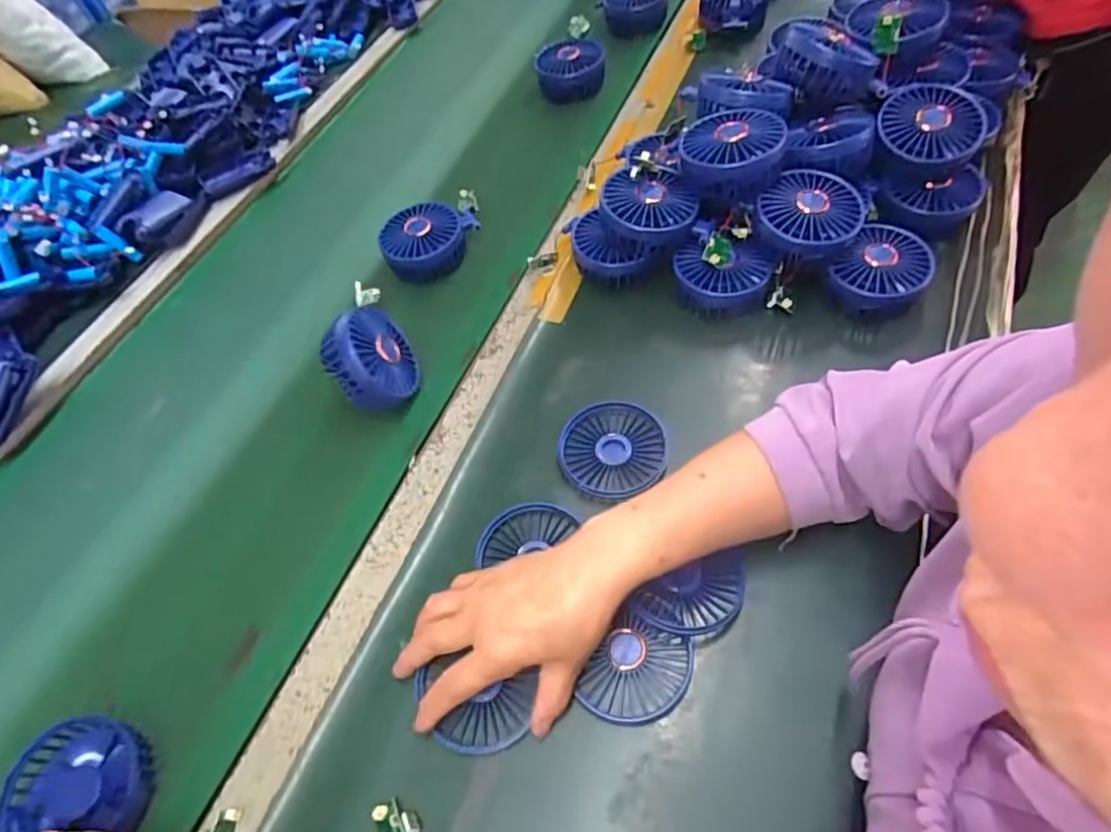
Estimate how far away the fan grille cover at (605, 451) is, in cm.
53.4
